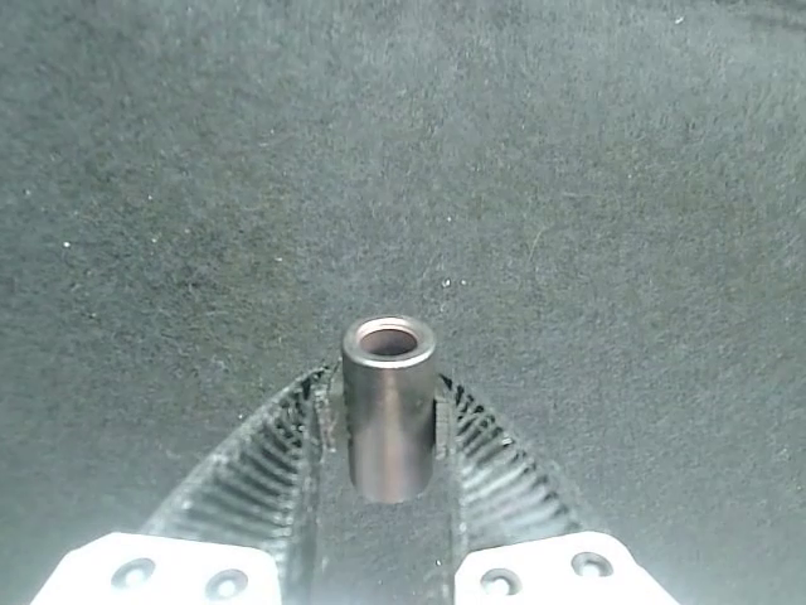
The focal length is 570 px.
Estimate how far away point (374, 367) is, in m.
0.109
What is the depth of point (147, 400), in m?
0.160
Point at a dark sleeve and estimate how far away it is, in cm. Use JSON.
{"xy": [389, 415], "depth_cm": 11.3}
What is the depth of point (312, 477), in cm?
9.8
